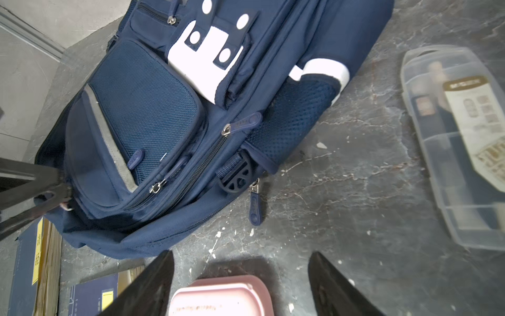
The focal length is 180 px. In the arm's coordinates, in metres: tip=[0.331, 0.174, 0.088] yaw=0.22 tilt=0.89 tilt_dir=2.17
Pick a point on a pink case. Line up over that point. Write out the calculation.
Pink case: at (230, 295)
Spot straight below the gripper: (274, 244)
Offset right in the image ~ -0.031 m
Offset up in the image ~ -0.032 m
Image right, in the arm's axes = (cos(yaw), sin(yaw)) = (cos(0.22), sin(0.22)) = (0.976, 0.218)
Image up, in the arm's axes = (-sin(yaw), cos(yaw)) = (-0.218, 0.976)
Move = offset right * image right + offset up * image up = -0.031 * (0.976, 0.218) + (-0.032) * (-0.218, 0.976) = (-0.023, -0.038) m
Target = tip + move = (0.331, 0.174) + (-0.023, -0.038) = (0.308, 0.136) m
Distance to move = sqrt((-0.023)**2 + (-0.038)**2) = 0.044 m
Already lined up (within 0.02 m)? 0.044 >= 0.02, so no
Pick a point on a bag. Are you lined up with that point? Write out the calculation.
Bag: at (216, 79)
Spot straight below the gripper: (274, 244)
Offset right in the image ~ -0.036 m
Offset up in the image ~ 0.143 m
Image right, in the arm's axes = (cos(yaw), sin(yaw)) = (cos(0.22), sin(0.22)) = (0.976, 0.218)
Image up, in the arm's axes = (-sin(yaw), cos(yaw)) = (-0.218, 0.976)
Move = offset right * image right + offset up * image up = -0.036 * (0.976, 0.218) + 0.143 * (-0.218, 0.976) = (-0.066, 0.132) m
Target = tip + move = (0.331, 0.174) + (-0.066, 0.132) = (0.265, 0.306) m
Distance to move = sqrt((-0.066)**2 + 0.132**2) = 0.148 m
Lined up (within 0.02 m)? 0.148 >= 0.02, so no
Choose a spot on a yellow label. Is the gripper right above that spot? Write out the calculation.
Yellow label: at (39, 226)
Spot straight below the gripper: (274, 244)
Offset right in the image ~ -0.409 m
Offset up in the image ~ 0.015 m
Image right, in the arm's axes = (cos(yaw), sin(yaw)) = (cos(0.22), sin(0.22)) = (0.976, 0.218)
Image up, in the arm's axes = (-sin(yaw), cos(yaw)) = (-0.218, 0.976)
Move = offset right * image right + offset up * image up = -0.409 * (0.976, 0.218) + 0.015 * (-0.218, 0.976) = (-0.402, -0.075) m
Target = tip + move = (0.331, 0.174) + (-0.402, -0.075) = (-0.071, 0.099) m
Distance to move = sqrt((-0.402)**2 + (-0.075)**2) = 0.409 m
Lined up (within 0.02 m)? 0.409 >= 0.02, so no
